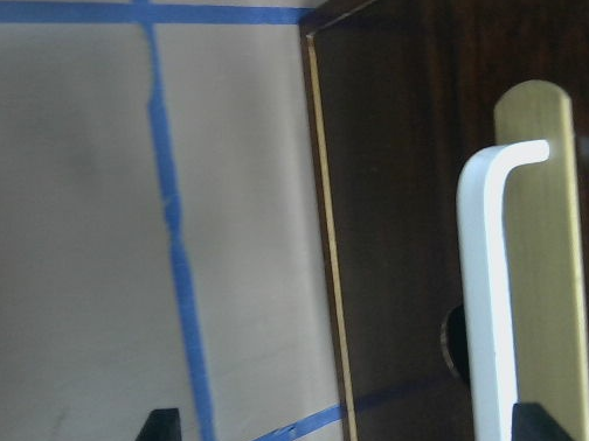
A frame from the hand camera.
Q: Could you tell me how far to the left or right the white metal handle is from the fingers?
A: right 47 mm
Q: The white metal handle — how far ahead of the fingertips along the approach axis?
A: 23 mm
